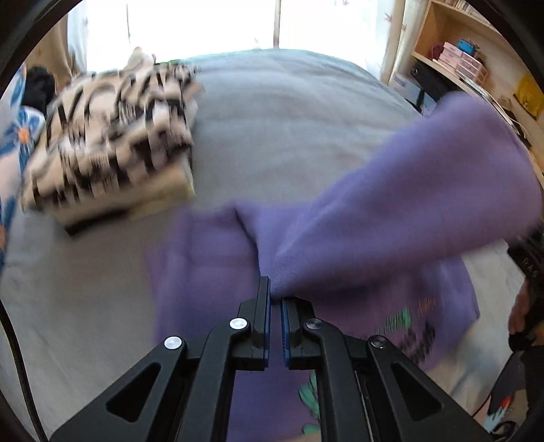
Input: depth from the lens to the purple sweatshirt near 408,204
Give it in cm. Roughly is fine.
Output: about 11 cm
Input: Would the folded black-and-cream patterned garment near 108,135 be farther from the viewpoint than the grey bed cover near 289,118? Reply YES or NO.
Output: NO
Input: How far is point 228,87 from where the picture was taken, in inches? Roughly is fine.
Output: about 18 in
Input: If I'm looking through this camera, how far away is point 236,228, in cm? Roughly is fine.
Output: about 25 cm
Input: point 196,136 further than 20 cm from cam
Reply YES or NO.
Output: YES
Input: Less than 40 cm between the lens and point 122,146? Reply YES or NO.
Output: YES
